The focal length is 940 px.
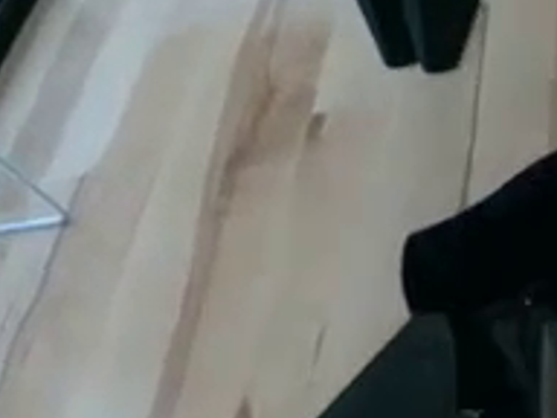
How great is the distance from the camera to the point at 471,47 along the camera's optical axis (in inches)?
16.12

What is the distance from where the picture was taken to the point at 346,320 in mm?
358

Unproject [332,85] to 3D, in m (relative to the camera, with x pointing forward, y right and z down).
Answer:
(0.449, 0.027, -0.059)

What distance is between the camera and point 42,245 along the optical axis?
0.504 m

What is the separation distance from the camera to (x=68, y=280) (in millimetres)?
473

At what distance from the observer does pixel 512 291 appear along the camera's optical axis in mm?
281

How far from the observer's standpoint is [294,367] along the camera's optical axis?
14.16 inches

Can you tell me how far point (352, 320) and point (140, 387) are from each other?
0.100 meters

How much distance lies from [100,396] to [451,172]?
0.175 metres

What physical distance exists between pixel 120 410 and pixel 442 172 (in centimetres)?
16.4

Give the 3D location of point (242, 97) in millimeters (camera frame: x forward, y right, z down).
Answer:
(484, -17, -57)

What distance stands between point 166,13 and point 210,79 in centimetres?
9.1

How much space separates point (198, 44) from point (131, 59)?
50mm

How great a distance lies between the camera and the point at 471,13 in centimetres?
26.7

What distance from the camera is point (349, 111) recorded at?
43.1cm

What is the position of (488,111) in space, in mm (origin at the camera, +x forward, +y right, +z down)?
(381, 87, -40)

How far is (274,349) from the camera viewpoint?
371 mm

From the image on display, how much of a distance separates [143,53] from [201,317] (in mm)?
216
